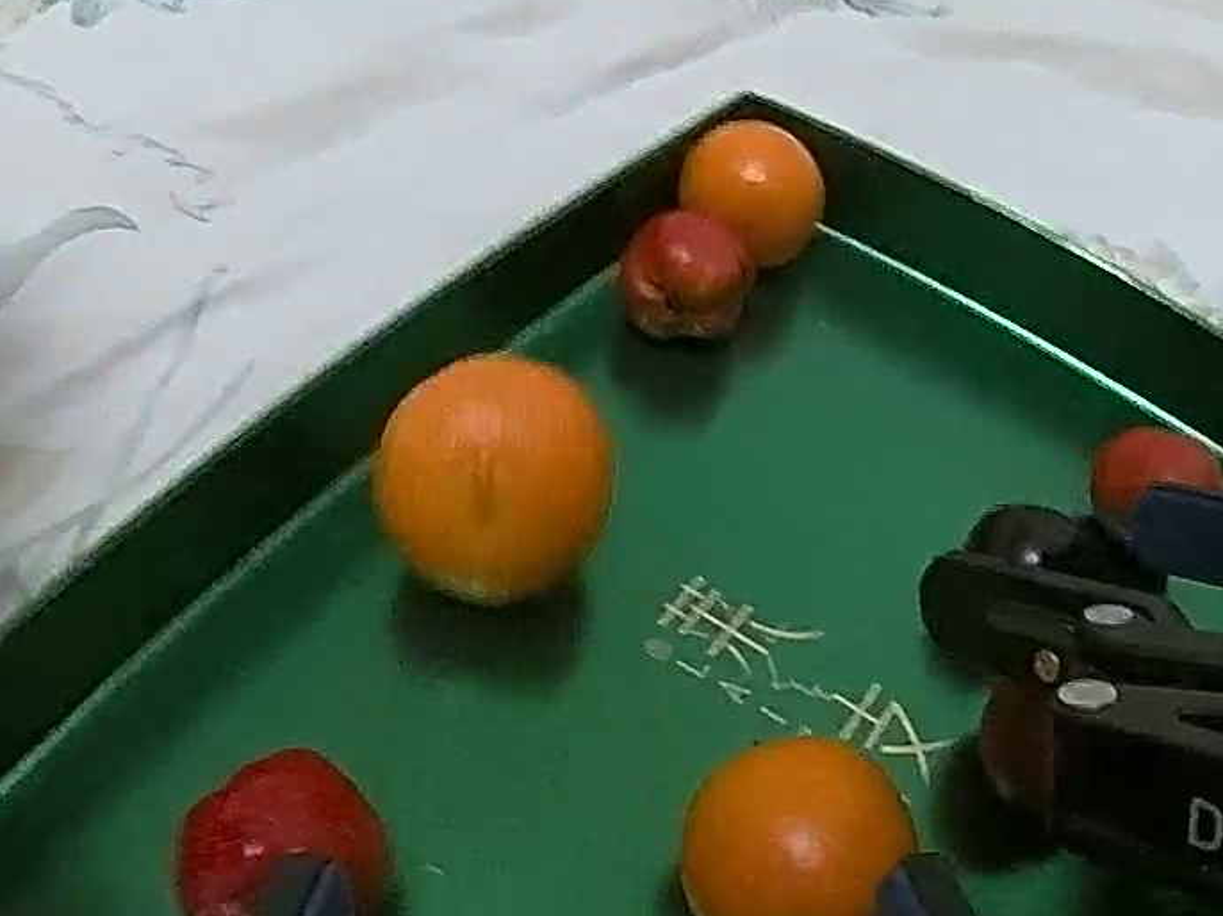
Input: To push the green tray at (172, 621) off the nearer of the photo's left and right edges, which side of it do I poke, left or right?
Output: Right
Input: If the green tray at (172, 621) swapped spots with whatever lies at the centre of the frame, would the centre item head right or left?
Output: Left
